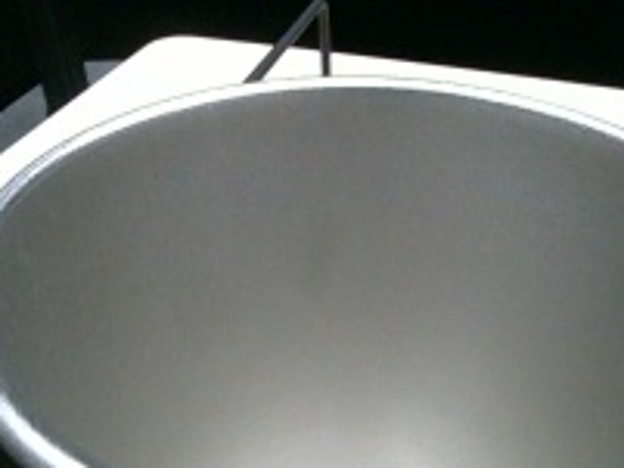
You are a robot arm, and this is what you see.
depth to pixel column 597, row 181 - 8 centimeters
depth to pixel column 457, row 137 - 9 centimeters
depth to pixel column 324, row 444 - 12 centimeters
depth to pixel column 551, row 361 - 9 centimeters
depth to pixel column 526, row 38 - 84 centimeters
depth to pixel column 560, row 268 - 8 centimeters
